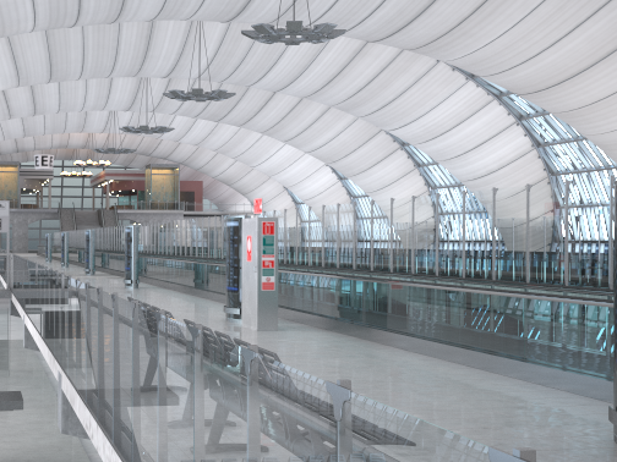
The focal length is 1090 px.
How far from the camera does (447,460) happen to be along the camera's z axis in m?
2.23

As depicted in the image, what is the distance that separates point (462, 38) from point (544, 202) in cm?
3819

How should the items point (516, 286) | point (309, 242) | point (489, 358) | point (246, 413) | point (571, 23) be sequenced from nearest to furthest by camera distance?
1. point (246, 413)
2. point (489, 358)
3. point (516, 286)
4. point (309, 242)
5. point (571, 23)

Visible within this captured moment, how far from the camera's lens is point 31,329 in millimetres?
19068

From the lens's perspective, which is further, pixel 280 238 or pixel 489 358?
pixel 280 238

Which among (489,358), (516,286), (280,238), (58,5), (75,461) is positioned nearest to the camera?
(489,358)

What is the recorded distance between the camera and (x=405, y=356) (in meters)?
13.8

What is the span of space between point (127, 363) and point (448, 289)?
23.8ft

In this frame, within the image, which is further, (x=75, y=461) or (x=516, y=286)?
(x=75, y=461)

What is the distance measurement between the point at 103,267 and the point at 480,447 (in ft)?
157

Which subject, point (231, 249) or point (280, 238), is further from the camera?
point (280, 238)

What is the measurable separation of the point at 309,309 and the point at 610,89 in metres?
37.1

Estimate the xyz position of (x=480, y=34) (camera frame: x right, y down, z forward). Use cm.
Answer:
(783, -901, 5081)

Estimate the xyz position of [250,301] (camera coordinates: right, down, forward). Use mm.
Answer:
(-955, 1151, 17734)

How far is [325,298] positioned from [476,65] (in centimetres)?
3820

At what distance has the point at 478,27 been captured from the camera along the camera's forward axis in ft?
165

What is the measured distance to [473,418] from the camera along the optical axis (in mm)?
8978

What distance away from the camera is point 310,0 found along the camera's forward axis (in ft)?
159

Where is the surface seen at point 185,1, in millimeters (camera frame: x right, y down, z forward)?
(-5439, -10143, 47726)

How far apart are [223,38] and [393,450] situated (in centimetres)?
6184

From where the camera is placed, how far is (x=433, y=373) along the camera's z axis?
1201 centimetres

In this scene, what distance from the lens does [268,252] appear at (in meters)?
17.4

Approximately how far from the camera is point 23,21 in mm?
46211
